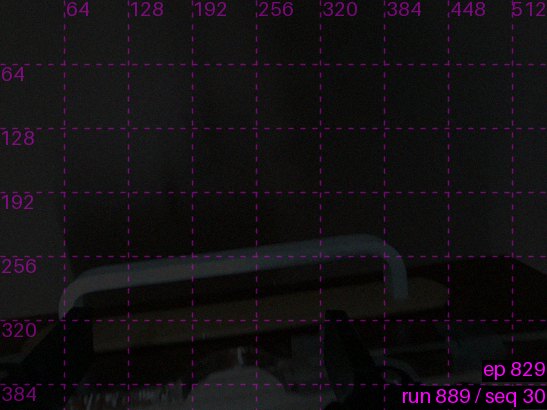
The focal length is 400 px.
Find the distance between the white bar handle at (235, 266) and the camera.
Roughly 185 mm.

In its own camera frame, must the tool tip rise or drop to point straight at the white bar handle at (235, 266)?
Move up in the image.

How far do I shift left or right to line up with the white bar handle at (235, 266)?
For the white bar handle at (235, 266): 11 mm to the right.

